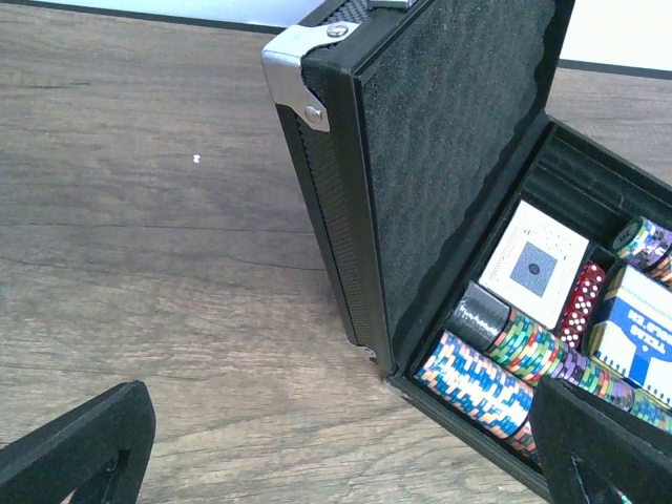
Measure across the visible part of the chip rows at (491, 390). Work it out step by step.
Physical span ~ 3.7 cm
Edge pixels: (472, 418), (505, 371)
Apparent span = sqrt((505 - 472)**2 + (418 - 371)**2) = 57 px
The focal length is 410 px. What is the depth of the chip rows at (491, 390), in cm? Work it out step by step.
Distance = focal length * physical span / apparent span = 410 * 3.7 / 57 = 26.6 cm
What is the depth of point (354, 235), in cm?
15.6
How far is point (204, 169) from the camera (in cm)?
34.5
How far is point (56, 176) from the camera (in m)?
0.32
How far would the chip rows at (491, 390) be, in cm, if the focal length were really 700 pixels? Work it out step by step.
Distance = focal length * physical span / apparent span = 700 * 3.7 / 57 = 45.4 cm
